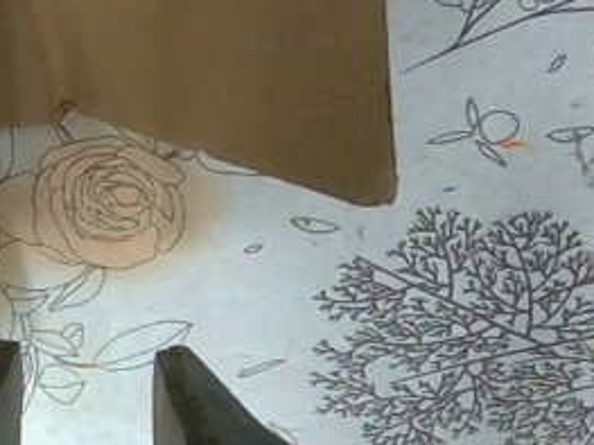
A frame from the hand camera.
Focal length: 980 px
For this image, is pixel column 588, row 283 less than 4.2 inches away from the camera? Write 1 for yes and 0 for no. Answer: 0
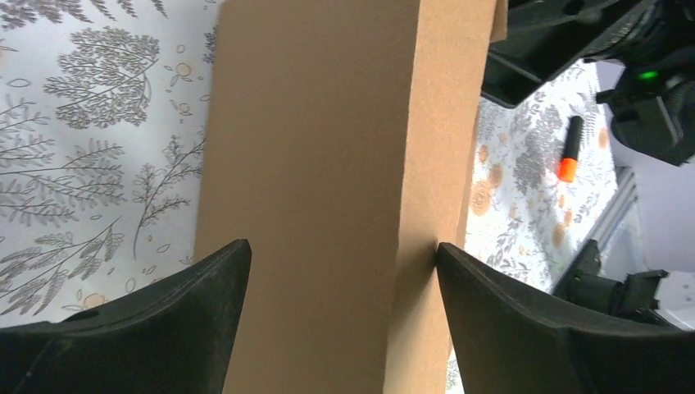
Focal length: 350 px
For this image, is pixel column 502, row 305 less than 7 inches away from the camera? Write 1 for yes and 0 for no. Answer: 1
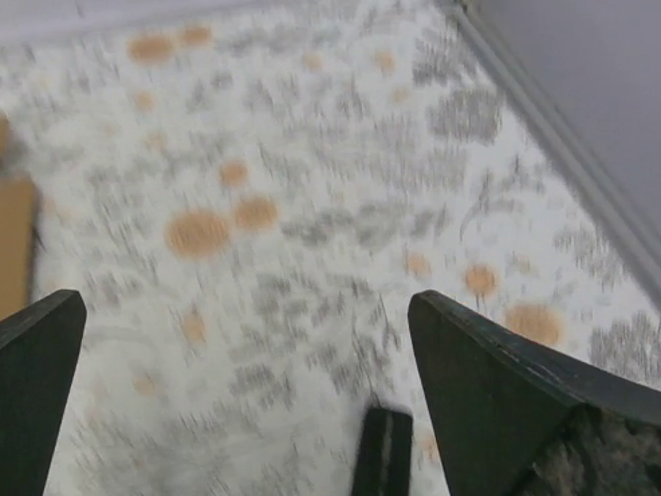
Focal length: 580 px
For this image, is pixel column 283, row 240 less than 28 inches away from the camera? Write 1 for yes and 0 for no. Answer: 1
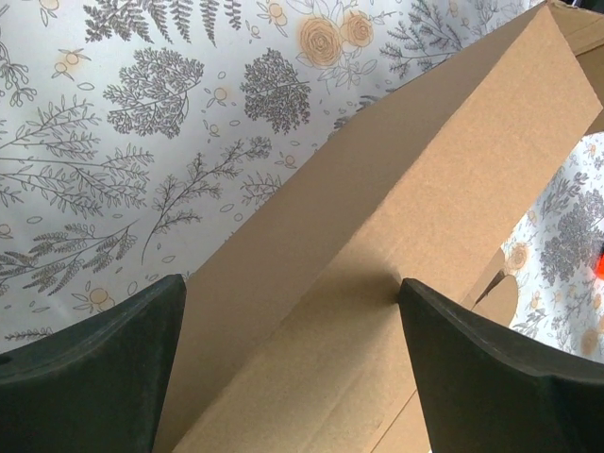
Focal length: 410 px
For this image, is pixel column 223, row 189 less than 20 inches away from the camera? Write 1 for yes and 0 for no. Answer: 1
